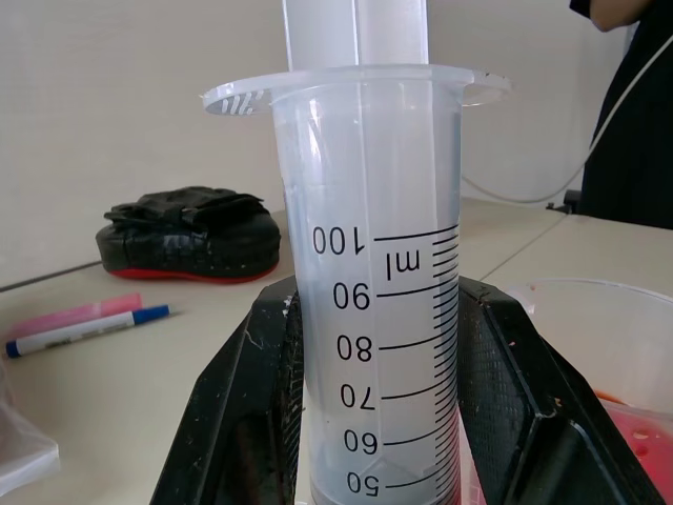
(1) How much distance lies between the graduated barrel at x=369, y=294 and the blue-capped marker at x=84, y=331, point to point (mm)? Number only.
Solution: 370
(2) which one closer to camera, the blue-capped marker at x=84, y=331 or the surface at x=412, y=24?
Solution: surface at x=412, y=24
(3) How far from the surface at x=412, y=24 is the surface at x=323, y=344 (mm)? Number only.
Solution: 61
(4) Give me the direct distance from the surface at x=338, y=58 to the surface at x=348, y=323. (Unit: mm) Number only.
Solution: 48
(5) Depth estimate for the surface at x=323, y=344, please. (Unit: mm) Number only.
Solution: 79
